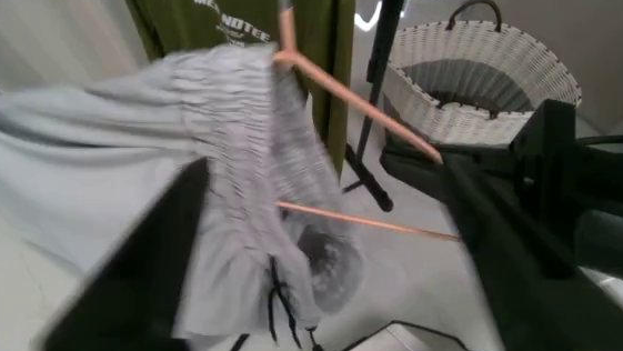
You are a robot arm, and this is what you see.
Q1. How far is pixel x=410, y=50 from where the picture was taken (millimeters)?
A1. Roughly 1124 mm

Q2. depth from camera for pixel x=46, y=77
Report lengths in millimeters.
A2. Roughly 1225 mm

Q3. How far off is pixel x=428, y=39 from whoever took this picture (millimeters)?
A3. Roughly 1100 mm

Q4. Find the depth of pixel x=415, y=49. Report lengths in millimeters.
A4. Roughly 1125 mm

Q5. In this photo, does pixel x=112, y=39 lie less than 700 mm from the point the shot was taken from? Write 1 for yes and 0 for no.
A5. 0

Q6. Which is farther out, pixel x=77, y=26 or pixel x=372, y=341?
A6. Pixel x=77, y=26

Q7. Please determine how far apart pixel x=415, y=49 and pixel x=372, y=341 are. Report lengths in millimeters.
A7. Roughly 846 mm

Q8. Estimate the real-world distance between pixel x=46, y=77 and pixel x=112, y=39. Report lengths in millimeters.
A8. Roughly 276 mm

